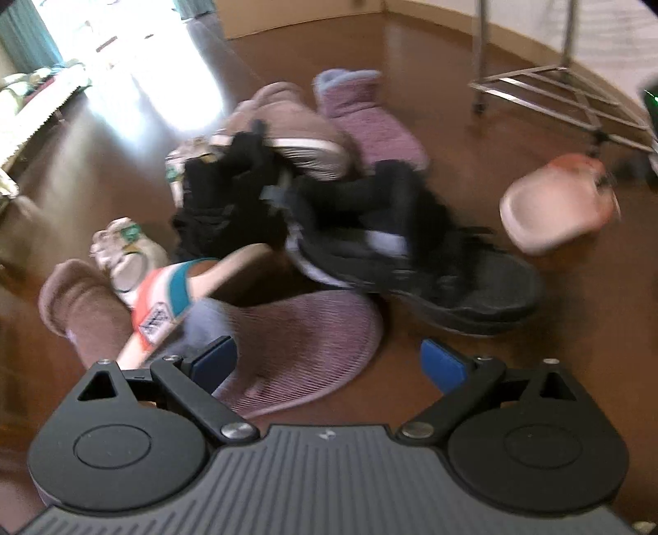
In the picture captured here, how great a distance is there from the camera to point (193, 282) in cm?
24.4

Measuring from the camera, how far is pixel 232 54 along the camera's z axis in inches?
38.42

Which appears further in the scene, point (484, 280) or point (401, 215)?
point (484, 280)

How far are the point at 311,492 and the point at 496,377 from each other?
65 mm

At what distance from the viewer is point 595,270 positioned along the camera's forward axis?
0.981 feet

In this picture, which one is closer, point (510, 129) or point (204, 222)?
point (204, 222)

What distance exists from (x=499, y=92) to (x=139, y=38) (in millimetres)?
4126

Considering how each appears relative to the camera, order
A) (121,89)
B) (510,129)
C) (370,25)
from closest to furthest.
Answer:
(510,129) < (370,25) < (121,89)

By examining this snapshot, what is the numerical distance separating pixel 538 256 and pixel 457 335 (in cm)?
16.0

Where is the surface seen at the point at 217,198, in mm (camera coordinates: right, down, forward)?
(-121, -76, 307)

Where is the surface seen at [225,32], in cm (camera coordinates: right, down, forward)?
(-52.9, -119.0, 113.9)

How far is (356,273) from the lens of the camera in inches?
10.28

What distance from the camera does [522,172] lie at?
1.310ft

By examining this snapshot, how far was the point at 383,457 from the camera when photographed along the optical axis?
53 mm

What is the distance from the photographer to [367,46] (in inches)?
29.49

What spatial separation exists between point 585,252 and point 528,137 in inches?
9.78

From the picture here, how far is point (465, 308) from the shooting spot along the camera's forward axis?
26.2cm

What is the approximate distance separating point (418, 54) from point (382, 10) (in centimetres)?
64.5

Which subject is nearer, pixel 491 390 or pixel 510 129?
pixel 491 390

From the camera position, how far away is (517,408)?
2.40 inches

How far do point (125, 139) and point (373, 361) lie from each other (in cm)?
101.6

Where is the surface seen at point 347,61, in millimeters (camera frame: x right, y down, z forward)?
(46, -564, 700)

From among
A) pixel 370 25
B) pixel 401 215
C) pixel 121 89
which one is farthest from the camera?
pixel 121 89
